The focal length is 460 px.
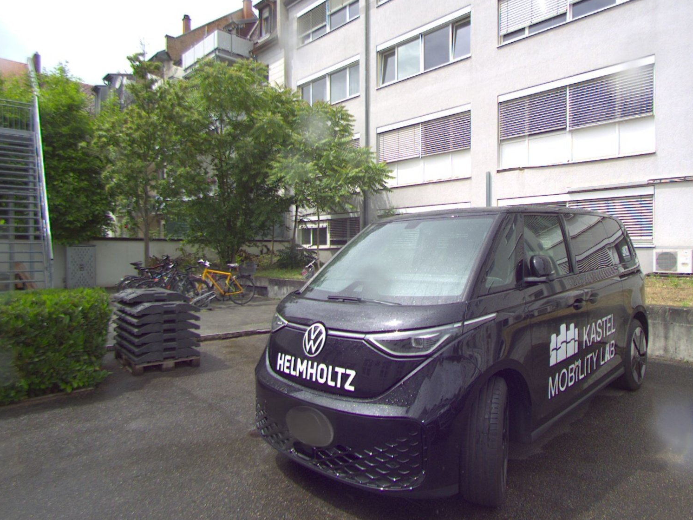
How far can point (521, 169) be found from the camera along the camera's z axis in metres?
13.2

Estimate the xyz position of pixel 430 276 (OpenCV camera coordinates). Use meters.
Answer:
(0.93, 0.17, 5.03)

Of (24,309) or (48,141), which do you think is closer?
(24,309)

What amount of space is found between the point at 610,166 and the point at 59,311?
39.3 feet

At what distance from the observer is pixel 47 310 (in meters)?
5.00

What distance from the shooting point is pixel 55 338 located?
16.5 feet

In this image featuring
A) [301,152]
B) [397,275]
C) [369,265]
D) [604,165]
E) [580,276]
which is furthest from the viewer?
[301,152]

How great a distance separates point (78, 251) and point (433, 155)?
1251 cm

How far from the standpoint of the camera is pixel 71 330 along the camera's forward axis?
204 inches

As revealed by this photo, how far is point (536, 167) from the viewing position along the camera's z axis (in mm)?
12861

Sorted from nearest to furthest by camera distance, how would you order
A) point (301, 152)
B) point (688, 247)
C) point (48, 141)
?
point (688, 247), point (301, 152), point (48, 141)

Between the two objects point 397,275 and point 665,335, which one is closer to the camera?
point 397,275

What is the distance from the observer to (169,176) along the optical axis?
42.9 ft

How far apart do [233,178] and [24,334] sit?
10968 mm

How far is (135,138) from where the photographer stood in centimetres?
1247

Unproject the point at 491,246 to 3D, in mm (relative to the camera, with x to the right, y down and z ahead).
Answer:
(1053, -93, 3267)

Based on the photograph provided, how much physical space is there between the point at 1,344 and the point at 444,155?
13.3m

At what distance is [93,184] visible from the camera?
1723 cm

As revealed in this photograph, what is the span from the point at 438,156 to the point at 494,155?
2289 mm

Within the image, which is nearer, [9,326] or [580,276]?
[580,276]

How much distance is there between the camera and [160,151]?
44.7ft

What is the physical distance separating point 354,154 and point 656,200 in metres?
8.56

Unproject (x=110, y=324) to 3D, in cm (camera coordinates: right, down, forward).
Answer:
(-288, 76, 591)
